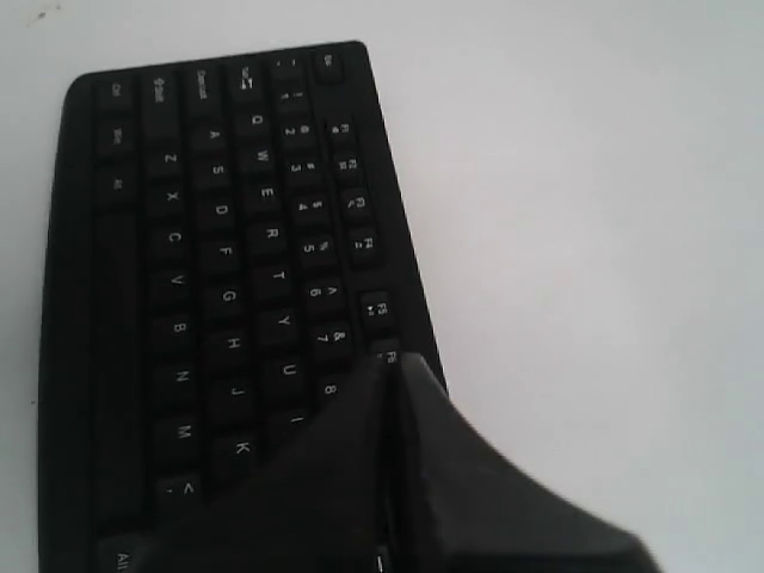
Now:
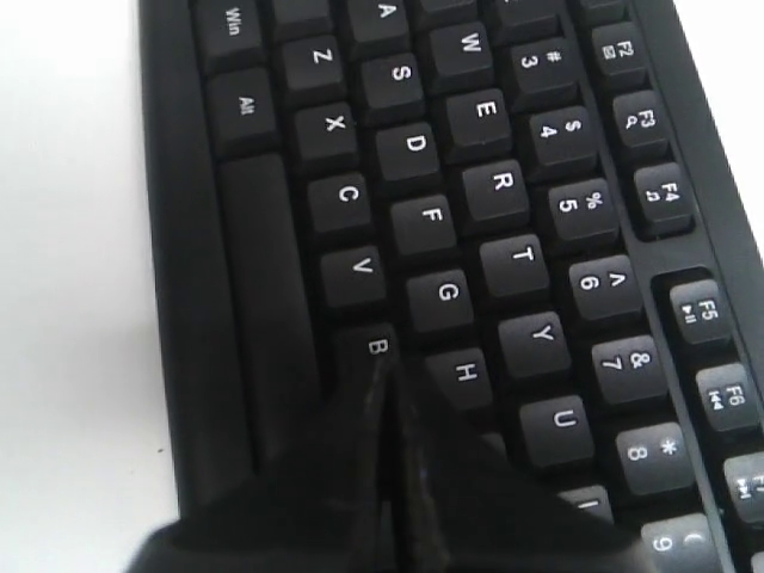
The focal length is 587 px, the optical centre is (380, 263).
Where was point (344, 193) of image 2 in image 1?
[172, 237]
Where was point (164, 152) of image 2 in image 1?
[61, 210]
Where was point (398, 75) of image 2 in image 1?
[216, 171]
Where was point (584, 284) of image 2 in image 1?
[312, 293]
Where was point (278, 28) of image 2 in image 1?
[146, 141]
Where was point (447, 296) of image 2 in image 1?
[228, 298]
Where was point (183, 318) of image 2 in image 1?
[57, 311]
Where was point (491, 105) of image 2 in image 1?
[269, 190]
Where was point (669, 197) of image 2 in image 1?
[367, 245]
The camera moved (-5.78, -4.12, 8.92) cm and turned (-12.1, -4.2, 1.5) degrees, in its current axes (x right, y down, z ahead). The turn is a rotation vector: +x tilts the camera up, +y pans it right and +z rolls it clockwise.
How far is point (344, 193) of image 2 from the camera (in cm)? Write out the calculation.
Match in image 1: (172, 237)
Lens distortion: small
Corrected for the turn = (172, 237) rotated by (12.1, 4.2, -1.5) degrees = (212, 117)
Shift in x = 212 − 344 = -132 px
Pixels from centre = 212 − 380 = -168 px
Depth = (focal length × move right − pixels from centre × move ahead) ÷ shift = (587 × (-5.78) − (-168) × 8.92) ÷ (-132) = (-3392.86 − (-1498.56)) ÷ (-132) = -1894.3 ÷ (-132) = 14.4 cm
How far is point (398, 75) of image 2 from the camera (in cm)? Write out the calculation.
Match in image 1: (216, 171)
Lens distortion: small
Corrected for the turn = (216, 171) rotated by (12.1, 4.2, -1.5) degrees = (250, 45)
Shift in x = 250 − 398 = -148 px
Pixels from centre = 250 − 380 = -130 px
Depth = (focal length × move right − pixels from centre × move ahead) ÷ shift = (587 × (-5.78) − (-130) × 8.92) ÷ (-148) = (-3392.86 − (-1159.6)) ÷ (-148) = -2233.26 ÷ (-148) = 15.1 cm
